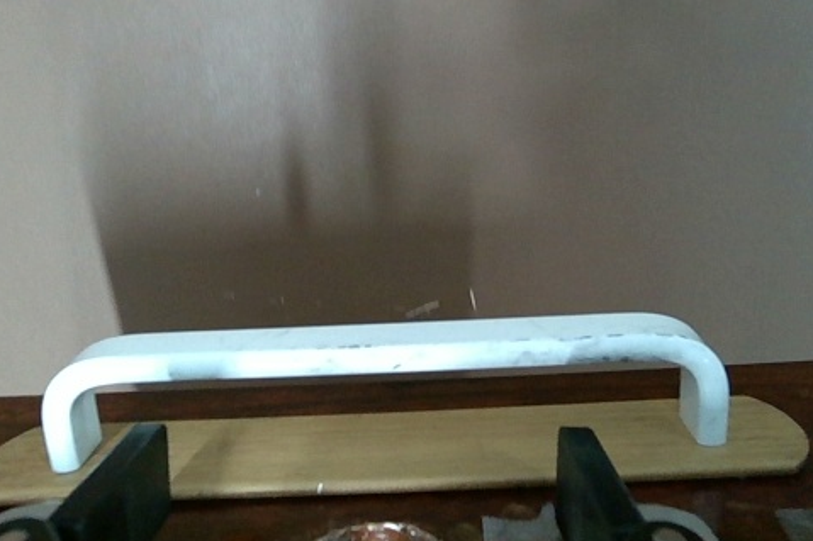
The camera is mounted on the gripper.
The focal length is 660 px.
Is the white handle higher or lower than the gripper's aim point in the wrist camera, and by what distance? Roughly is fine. 3 cm up
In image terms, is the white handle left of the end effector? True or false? false
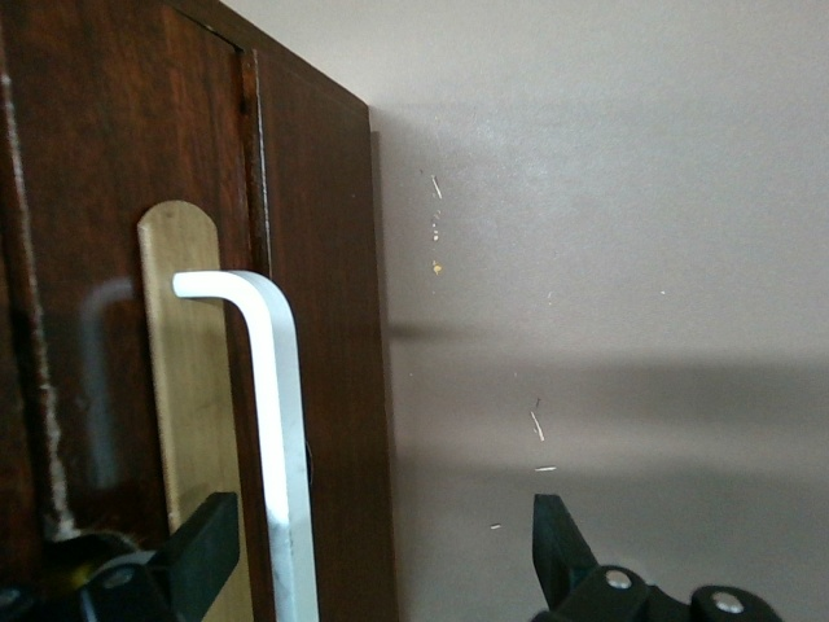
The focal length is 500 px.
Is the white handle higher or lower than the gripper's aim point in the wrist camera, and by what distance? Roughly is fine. 7 cm up
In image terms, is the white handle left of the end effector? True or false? true
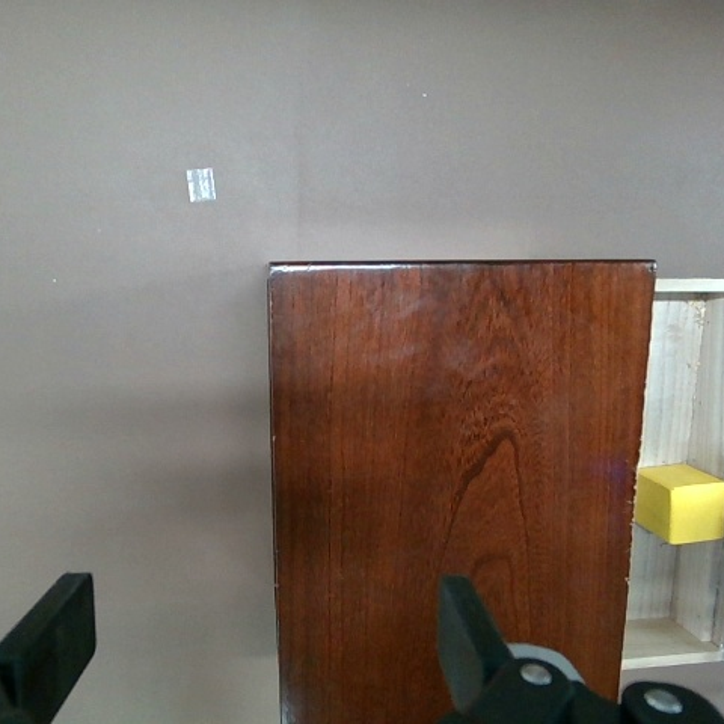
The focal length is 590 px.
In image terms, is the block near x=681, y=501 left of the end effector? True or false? false
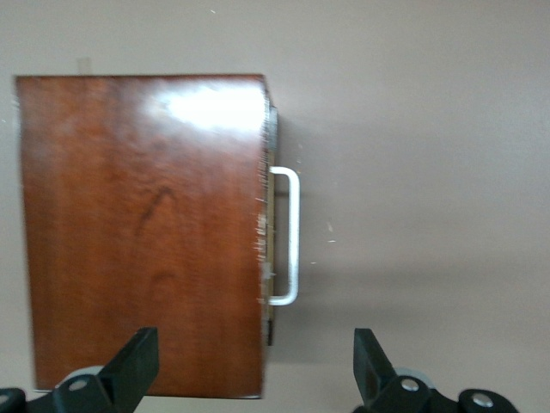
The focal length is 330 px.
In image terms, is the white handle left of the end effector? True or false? false
